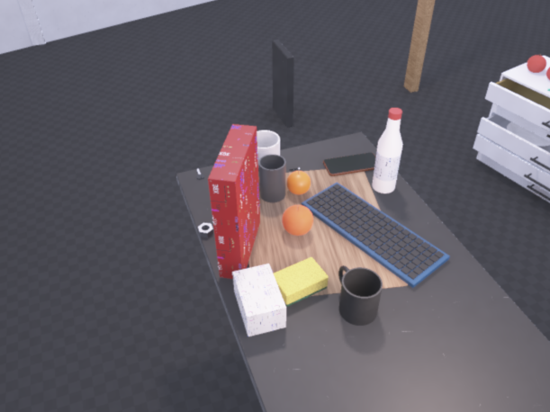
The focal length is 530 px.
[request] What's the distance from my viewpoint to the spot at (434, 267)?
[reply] ~1.18 m.
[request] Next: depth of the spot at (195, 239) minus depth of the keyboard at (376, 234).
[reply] ~0.88 m.
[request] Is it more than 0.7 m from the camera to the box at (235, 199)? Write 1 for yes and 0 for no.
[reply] 1
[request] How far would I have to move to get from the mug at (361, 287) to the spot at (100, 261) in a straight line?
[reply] ~1.27 m.
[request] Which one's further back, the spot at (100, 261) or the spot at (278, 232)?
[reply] The spot at (100, 261).
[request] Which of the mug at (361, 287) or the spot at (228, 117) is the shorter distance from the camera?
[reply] The mug at (361, 287).
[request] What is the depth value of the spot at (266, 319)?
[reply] ~1.04 m.
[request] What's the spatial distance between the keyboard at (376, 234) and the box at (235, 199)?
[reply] ~0.40 m.
